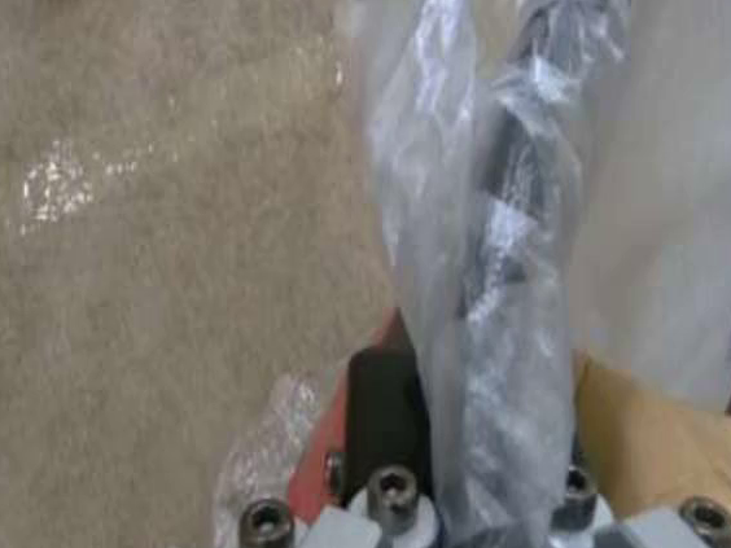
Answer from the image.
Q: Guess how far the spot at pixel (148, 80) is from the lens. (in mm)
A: 492 mm.
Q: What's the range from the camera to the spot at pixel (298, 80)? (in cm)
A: 52.9 cm.
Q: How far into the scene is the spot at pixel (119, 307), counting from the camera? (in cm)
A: 42.3 cm.
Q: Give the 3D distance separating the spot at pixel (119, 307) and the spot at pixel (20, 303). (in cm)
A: 5.9 cm.
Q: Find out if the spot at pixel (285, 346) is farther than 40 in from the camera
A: No.
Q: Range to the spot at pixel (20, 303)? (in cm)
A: 40.7 cm.
